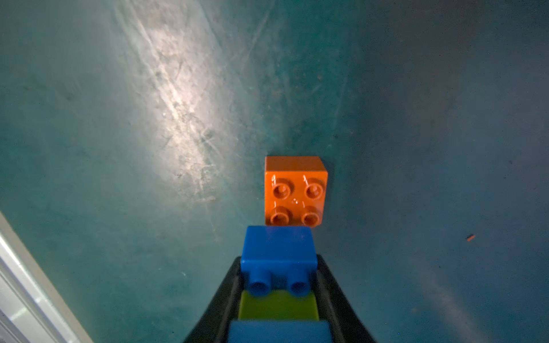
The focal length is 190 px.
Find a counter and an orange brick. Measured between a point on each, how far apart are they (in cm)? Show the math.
Counter: at (118, 178), depth ≈ 11.4 cm
Orange brick: at (296, 190), depth ≈ 9.8 cm
Difference in the image plane ≈ 10.3 cm
Depth difference = 11.4 − 9.8 = 1.6 cm
Straight-line distance = √(difference in the image plane² + depth difference²) = √(10.3² + 1.6²) = 10.4 cm
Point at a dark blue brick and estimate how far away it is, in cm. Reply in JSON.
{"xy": [277, 243], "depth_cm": 8.6}
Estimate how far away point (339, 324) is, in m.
0.064
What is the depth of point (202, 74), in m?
0.095
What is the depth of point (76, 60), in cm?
9.1
